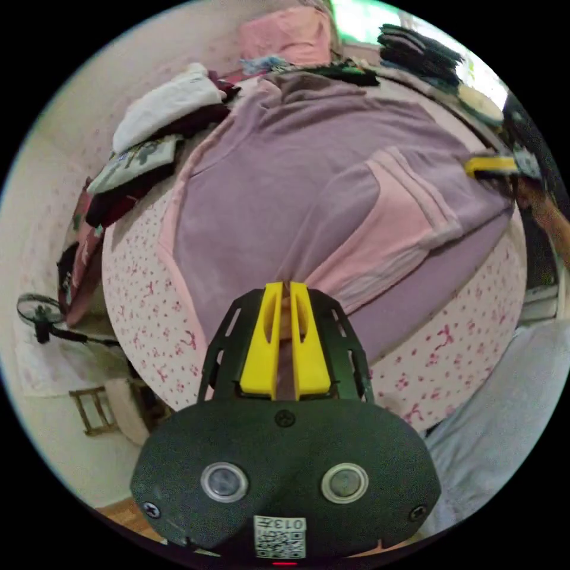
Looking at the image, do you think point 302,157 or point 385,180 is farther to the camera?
point 302,157

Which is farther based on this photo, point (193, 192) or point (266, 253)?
point (193, 192)

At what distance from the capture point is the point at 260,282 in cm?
18.1

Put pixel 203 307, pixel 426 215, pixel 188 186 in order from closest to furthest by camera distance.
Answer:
pixel 426 215 < pixel 203 307 < pixel 188 186

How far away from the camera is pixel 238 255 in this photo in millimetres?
195

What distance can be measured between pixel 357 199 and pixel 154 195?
1.378 ft

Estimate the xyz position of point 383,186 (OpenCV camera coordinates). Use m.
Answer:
(0.104, -0.108, 0.140)

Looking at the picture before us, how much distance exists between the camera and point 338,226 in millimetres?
149

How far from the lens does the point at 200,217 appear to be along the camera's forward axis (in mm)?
220

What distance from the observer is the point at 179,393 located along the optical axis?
0.604 feet

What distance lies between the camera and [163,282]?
220 mm

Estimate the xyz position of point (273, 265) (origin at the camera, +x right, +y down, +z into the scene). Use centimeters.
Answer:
(-1.4, -2.4, 18.1)

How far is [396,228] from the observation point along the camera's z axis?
13.5cm

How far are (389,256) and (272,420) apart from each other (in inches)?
6.06

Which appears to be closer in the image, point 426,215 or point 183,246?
point 426,215

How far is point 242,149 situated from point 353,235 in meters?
0.25

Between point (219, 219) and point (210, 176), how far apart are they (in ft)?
0.32

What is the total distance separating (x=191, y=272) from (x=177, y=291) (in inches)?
1.53

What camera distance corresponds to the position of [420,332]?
0.14 m

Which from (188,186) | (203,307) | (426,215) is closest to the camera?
(426,215)

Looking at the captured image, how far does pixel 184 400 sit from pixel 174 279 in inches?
7.02

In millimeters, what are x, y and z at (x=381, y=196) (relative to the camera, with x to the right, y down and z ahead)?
(97, -93, 139)

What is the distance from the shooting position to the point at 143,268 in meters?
0.24
